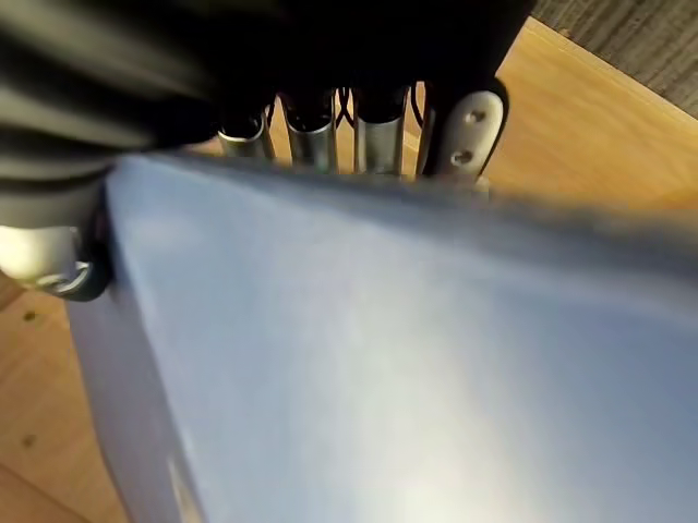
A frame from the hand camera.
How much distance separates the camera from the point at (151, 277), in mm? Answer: 69mm.
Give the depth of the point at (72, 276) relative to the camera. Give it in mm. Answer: 68mm.
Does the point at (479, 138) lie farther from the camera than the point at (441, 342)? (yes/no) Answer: Yes.
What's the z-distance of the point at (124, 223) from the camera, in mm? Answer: 66mm.
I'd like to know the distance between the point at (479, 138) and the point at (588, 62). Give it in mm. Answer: 597mm.
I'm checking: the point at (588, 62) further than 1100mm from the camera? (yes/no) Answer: No.
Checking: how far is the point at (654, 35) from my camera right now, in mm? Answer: 448mm.
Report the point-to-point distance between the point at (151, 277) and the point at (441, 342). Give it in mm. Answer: 59mm.
